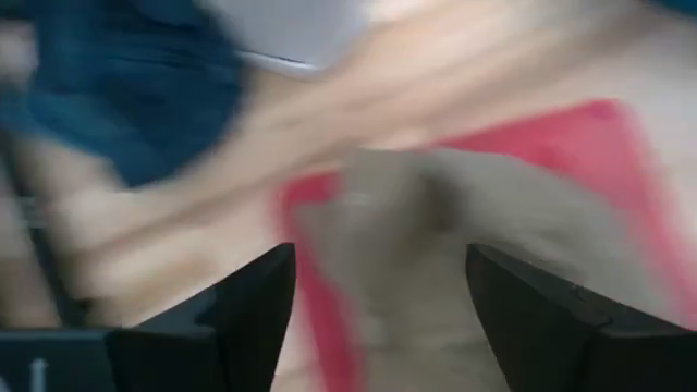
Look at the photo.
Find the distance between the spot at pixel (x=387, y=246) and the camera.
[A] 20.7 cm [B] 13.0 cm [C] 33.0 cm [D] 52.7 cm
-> A
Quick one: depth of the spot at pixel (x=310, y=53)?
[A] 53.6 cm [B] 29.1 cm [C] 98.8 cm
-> B
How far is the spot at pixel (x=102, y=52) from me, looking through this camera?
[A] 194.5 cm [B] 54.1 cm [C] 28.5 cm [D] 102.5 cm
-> C
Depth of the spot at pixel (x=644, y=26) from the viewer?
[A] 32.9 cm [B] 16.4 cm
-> A
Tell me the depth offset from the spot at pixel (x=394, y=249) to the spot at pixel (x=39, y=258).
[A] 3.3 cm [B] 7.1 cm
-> B
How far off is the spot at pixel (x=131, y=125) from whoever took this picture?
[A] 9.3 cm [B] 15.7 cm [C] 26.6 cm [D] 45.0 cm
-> C
